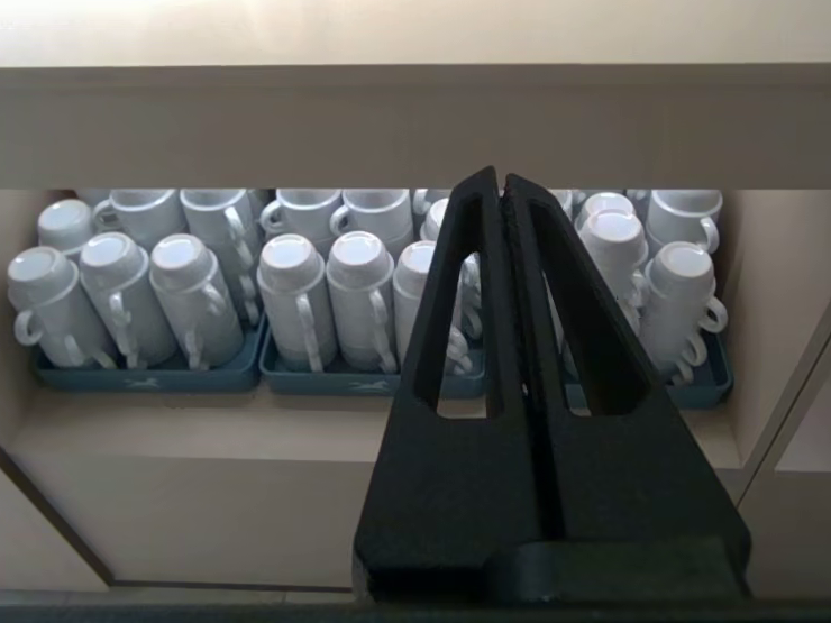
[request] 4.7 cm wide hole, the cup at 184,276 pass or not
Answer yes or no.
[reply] No
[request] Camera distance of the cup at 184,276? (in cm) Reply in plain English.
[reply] Along the camera's viewing axis, the cup at 184,276 is 79.3 cm out.
